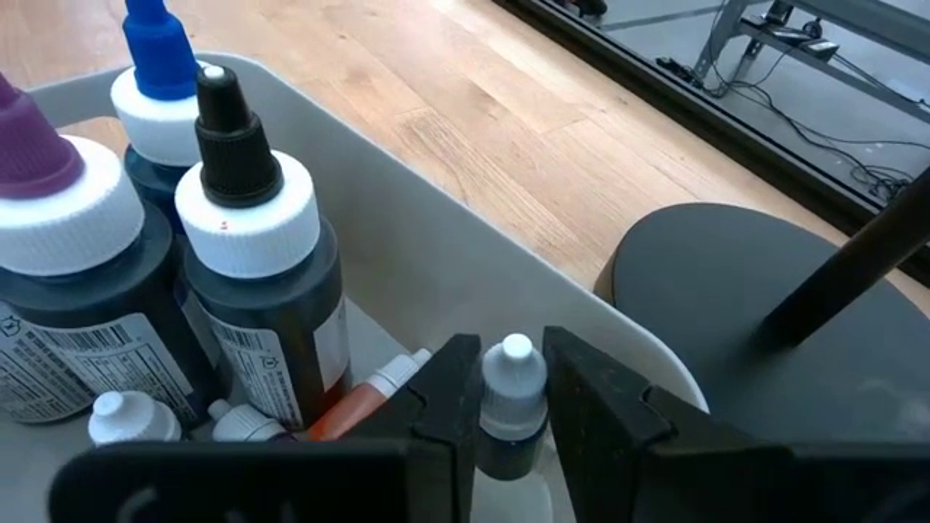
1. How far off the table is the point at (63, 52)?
Its height is 0.0 cm.
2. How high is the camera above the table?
It's 17.1 cm up.
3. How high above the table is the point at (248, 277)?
Its height is 8.1 cm.
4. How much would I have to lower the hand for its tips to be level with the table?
The drop is 7.9 cm.
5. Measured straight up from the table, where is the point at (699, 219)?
It's 2.7 cm up.
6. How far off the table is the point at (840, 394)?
Its height is 2.8 cm.
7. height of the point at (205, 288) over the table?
It's 7.6 cm up.
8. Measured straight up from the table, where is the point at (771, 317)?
It's 3.1 cm up.
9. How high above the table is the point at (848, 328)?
It's 2.8 cm up.
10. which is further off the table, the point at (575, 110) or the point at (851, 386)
The point at (851, 386) is higher.
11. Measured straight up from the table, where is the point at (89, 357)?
It's 5.5 cm up.
